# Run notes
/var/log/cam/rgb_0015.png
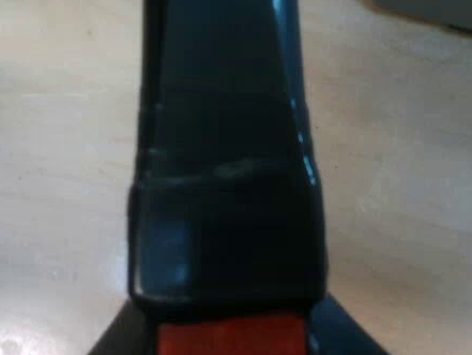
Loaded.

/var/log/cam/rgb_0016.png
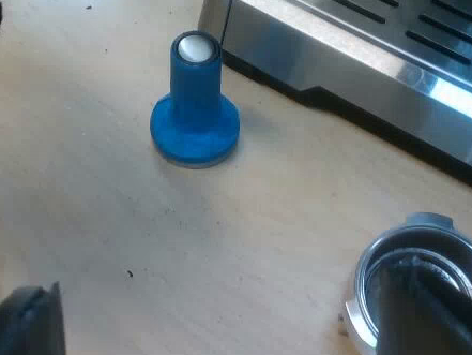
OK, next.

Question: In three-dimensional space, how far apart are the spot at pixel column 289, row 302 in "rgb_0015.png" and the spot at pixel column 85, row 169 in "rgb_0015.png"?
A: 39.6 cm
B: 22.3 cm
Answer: B

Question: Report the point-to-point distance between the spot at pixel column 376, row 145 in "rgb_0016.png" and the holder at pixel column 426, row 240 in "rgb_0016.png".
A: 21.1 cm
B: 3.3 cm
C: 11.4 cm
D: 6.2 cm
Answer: C

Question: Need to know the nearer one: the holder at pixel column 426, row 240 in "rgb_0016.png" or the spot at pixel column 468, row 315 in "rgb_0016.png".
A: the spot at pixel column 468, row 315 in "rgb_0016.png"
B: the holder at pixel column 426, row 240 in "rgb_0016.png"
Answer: A

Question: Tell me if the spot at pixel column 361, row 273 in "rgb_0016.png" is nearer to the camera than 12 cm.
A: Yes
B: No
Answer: B

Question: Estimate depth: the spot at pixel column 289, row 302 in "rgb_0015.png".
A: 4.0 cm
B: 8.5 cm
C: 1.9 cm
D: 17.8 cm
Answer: B

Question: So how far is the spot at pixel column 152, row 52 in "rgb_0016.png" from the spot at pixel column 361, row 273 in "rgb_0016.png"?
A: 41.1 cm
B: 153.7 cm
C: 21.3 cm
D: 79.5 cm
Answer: C

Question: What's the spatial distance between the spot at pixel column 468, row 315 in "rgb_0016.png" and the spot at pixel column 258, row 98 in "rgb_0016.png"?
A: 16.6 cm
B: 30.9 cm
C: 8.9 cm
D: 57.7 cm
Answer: B

